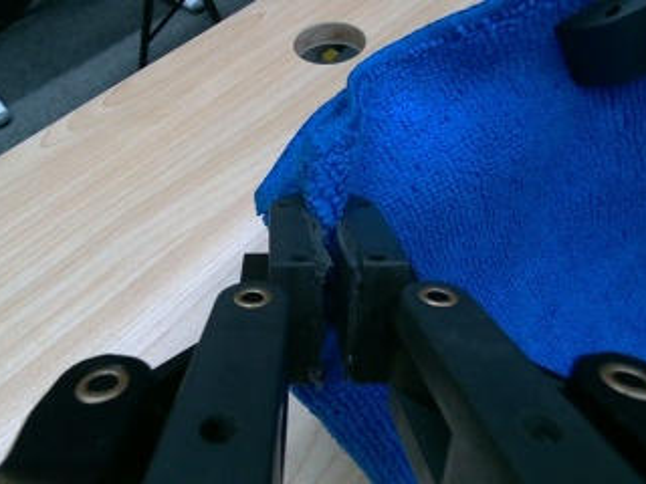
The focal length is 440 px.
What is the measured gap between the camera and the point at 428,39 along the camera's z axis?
0.355 feet

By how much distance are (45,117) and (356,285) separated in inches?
60.70

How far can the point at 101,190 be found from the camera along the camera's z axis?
9.42 inches

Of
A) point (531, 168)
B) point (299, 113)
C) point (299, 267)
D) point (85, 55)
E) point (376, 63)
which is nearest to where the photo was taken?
point (299, 267)

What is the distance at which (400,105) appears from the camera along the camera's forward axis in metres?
0.110

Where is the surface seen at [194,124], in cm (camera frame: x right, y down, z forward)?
(-8.0, -7.3, 26.6)

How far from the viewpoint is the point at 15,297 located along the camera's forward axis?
0.203 metres

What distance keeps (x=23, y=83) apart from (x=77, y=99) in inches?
9.94

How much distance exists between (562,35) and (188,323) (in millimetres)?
169

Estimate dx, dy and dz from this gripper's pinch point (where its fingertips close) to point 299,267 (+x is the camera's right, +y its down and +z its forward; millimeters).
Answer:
(-1, 9, -31)

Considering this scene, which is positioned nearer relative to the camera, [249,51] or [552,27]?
[552,27]

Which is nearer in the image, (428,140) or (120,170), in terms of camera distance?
(428,140)

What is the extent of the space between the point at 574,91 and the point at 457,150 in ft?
0.146

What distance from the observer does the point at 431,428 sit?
0.222ft

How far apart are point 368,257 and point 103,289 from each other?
6.71 inches

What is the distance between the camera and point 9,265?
0.214m

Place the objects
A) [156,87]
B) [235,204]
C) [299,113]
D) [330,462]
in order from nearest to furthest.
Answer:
[330,462] → [235,204] → [299,113] → [156,87]

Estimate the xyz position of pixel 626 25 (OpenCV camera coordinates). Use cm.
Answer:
(6.6, -4.7, 10.0)

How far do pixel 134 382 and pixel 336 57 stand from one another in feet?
0.957

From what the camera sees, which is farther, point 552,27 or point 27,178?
point 27,178

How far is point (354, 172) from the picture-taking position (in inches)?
4.10

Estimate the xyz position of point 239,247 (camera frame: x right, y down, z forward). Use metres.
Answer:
(-0.042, 0.002, 0.215)

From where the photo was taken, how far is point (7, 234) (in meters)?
0.225

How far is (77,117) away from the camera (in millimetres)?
275

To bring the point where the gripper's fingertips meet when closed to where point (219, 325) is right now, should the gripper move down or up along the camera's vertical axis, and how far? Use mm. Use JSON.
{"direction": "down", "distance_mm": 17}

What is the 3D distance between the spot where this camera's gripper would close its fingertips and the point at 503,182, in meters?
0.062

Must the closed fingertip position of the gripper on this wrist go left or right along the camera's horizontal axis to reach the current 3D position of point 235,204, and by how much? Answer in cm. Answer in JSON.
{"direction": "left", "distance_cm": 4.3}
